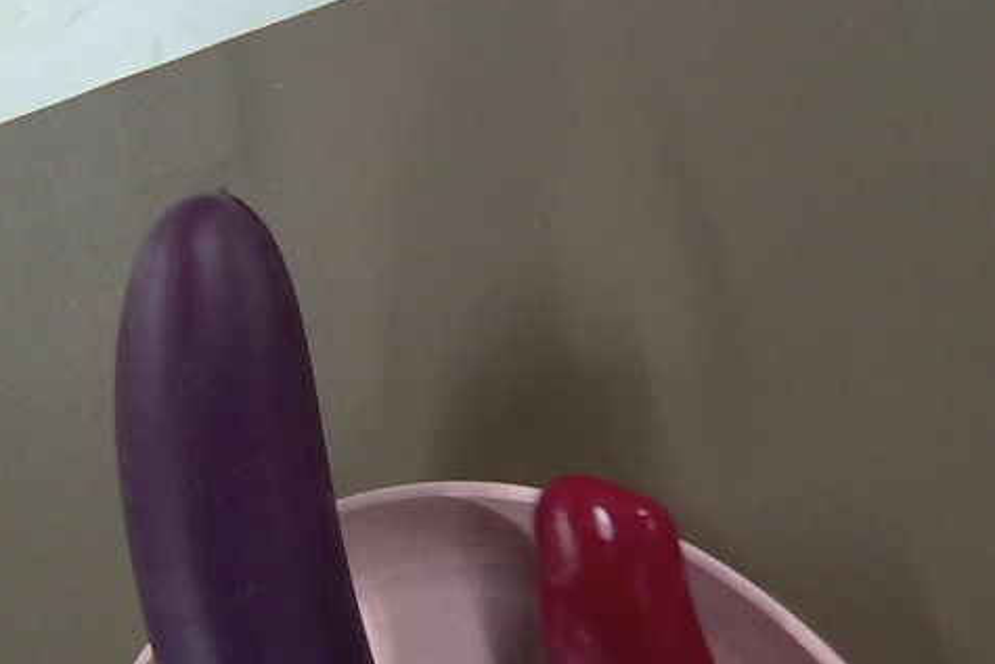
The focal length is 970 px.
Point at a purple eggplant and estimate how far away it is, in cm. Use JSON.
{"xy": [248, 602], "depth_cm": 17.9}
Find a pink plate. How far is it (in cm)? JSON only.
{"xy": [438, 549], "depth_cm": 22.4}
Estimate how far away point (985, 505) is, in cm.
19.9
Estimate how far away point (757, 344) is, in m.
0.219
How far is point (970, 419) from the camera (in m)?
0.202
